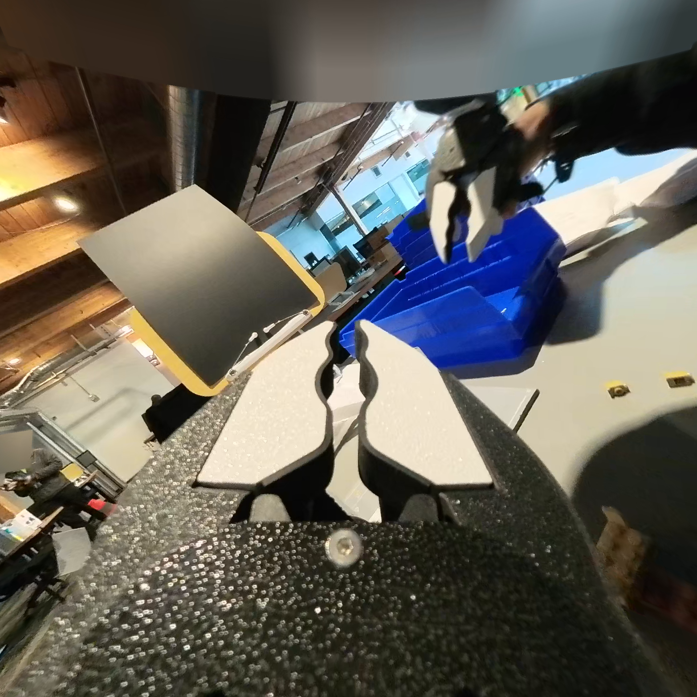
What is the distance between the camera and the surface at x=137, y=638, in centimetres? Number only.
4.0
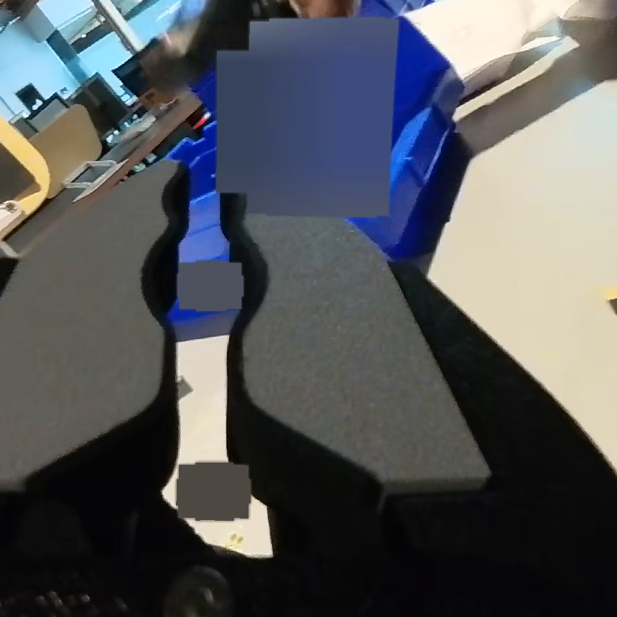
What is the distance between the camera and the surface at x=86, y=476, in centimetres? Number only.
6.6
